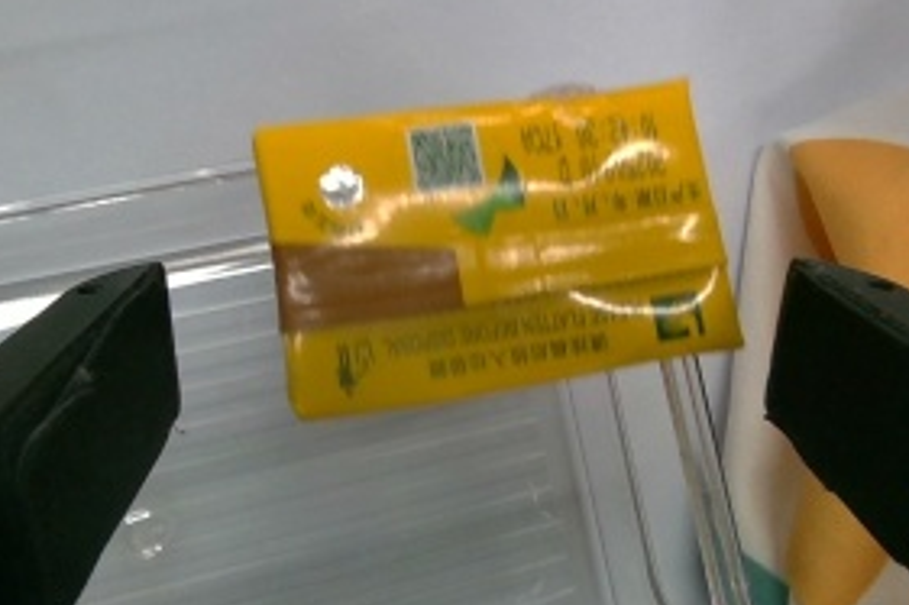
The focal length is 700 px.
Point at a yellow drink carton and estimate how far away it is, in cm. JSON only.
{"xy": [496, 241], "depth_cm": 11.1}
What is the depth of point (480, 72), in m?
0.22
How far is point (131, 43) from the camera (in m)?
0.20
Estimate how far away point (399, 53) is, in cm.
21.5
